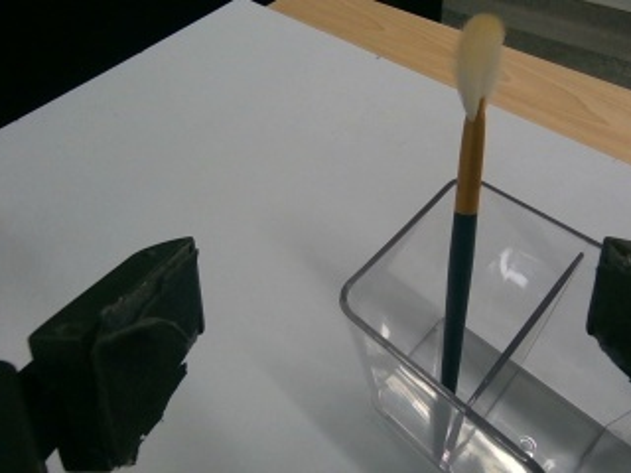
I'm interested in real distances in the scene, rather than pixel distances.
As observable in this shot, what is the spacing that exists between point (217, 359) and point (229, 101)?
214mm

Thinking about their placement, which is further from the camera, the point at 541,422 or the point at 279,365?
the point at 279,365

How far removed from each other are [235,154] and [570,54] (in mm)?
1435

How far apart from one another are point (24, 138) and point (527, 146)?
387 millimetres

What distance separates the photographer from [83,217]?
30.3 centimetres

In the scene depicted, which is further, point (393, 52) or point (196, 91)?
point (393, 52)

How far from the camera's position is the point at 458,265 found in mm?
133

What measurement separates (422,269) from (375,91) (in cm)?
21.4

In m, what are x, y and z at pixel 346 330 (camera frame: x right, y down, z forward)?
(0.016, 0.048, 0.220)

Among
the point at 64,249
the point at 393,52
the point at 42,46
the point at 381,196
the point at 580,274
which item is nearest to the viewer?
the point at 580,274

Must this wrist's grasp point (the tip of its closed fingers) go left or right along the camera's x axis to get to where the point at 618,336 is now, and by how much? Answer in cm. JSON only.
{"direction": "right", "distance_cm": 4.0}

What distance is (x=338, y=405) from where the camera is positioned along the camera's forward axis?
19.9 cm

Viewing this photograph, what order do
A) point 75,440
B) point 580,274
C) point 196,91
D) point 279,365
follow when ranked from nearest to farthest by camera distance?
point 75,440 → point 580,274 → point 279,365 → point 196,91

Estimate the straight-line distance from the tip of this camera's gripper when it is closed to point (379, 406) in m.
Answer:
0.107

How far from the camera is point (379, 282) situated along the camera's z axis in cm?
13.2

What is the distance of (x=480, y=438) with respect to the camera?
0.097 metres

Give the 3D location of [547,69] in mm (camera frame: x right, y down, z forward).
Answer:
(194, -140, 341)

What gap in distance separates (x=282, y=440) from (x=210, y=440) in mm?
34

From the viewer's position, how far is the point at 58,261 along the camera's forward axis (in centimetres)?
28.5

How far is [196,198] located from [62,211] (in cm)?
9.6

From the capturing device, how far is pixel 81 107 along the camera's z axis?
1.251 feet

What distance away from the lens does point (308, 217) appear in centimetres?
26.8

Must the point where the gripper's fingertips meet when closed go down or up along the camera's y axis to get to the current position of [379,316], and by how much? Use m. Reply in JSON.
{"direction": "down", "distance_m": 0.022}

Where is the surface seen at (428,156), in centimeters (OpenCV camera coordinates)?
(7.6, -5.3, 28.0)

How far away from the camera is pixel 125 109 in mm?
368

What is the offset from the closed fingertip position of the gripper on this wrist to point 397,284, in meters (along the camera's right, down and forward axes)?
(0.009, 0.010, 0.034)

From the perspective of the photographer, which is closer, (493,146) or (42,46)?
(493,146)
